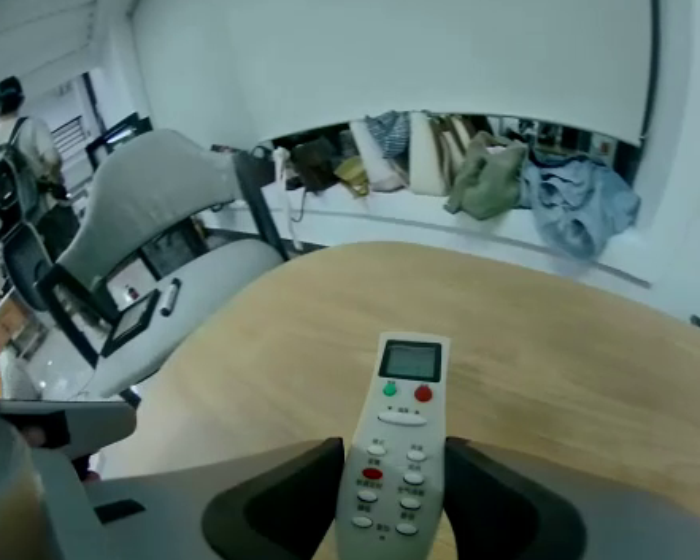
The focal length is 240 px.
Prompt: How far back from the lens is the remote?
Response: Its depth is about 10.3 centimeters.

